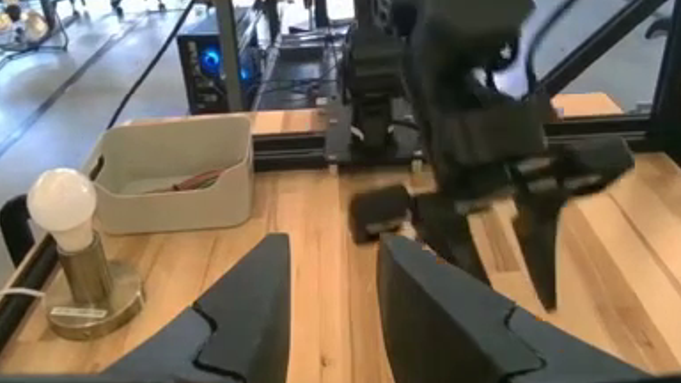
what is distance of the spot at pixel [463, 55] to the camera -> 14.3 inches
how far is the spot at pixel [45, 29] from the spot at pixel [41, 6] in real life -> 6.7 inches
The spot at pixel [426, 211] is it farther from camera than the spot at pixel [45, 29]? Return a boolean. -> False
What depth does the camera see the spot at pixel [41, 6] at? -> 155.3 inches
